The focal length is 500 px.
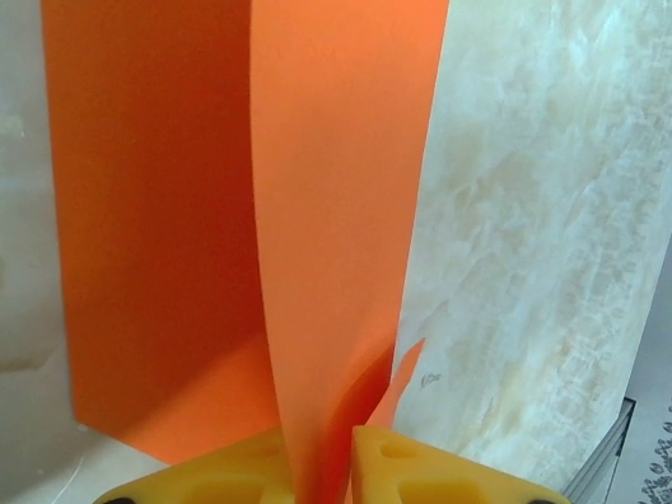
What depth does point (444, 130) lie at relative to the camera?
0.152m

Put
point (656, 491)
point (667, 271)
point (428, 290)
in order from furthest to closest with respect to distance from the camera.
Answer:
point (656, 491) → point (667, 271) → point (428, 290)

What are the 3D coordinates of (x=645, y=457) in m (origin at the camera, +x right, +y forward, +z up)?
(0.387, 0.619, -0.257)

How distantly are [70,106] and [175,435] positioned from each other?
66 millimetres

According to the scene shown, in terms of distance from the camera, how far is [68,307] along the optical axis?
8.2cm

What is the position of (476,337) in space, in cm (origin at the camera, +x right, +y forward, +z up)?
(5.9, 20.9, -3.6)

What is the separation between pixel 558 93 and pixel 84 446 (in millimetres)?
206

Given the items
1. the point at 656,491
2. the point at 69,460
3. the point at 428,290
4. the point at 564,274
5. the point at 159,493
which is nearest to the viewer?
the point at 159,493

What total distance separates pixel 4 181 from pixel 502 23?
0.488ft

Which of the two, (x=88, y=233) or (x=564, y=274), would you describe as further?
(x=564, y=274)

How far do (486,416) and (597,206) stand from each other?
0.139 meters

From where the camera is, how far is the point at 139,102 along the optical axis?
8.0 centimetres

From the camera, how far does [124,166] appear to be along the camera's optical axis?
8.2cm

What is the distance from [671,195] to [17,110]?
0.506 meters

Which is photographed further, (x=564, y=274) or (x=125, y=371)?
(x=564, y=274)

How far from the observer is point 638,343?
0.519 meters

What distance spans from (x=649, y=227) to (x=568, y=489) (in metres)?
0.243

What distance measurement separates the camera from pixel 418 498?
6.9 cm

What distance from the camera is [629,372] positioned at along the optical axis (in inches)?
20.68

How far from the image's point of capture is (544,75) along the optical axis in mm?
193

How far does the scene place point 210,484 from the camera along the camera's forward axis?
6.9cm

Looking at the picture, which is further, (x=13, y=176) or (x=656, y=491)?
(x=656, y=491)

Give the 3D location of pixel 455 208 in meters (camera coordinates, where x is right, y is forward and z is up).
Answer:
(0.040, 0.168, 0.015)
